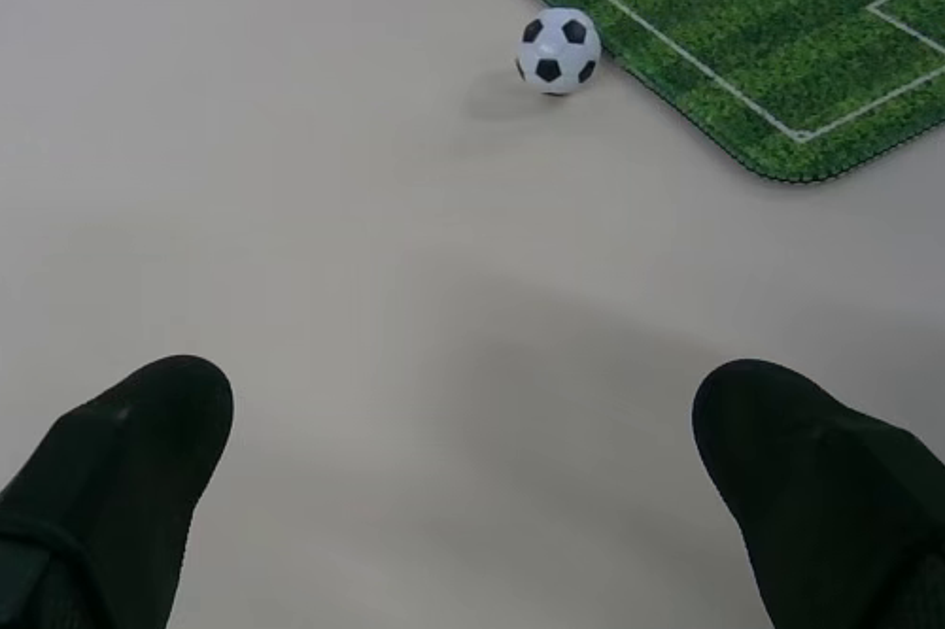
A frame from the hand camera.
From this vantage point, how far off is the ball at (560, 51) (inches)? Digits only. 8.6
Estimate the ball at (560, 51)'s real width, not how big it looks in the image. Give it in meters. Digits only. 0.025
